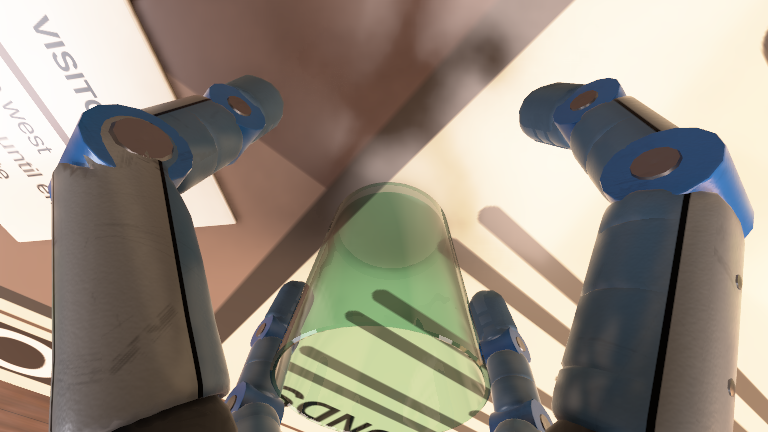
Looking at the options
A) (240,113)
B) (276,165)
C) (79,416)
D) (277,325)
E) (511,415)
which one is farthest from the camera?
(276,165)

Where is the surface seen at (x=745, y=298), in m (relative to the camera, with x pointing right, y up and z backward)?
(0.226, -0.052, -0.204)

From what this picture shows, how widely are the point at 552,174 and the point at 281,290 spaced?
0.147 metres

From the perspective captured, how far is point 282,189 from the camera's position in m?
0.177

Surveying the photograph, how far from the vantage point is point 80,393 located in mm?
38

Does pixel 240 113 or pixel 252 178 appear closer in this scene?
pixel 240 113

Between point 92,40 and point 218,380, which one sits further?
point 92,40

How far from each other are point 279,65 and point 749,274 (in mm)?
284

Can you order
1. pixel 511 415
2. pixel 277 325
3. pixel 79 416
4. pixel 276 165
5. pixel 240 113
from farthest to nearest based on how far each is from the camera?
1. pixel 276 165
2. pixel 277 325
3. pixel 511 415
4. pixel 240 113
5. pixel 79 416

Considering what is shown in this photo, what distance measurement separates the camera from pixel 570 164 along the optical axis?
0.159 metres

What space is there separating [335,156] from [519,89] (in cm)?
9.0

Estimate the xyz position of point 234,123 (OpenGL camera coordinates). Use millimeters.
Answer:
(-38, 23, -82)

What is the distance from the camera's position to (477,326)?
6.10 inches

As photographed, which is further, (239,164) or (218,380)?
(239,164)

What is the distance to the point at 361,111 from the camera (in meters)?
0.150

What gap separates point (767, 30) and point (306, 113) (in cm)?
18.6

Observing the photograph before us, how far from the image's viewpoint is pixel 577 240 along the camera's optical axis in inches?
7.31

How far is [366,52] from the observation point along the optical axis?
0.136 m

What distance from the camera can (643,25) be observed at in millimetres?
125

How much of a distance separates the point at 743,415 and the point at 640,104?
1.268 feet

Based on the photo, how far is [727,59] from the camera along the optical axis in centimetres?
13.0

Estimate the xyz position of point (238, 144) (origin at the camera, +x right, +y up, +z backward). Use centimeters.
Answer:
(-3.8, 1.9, -8.4)
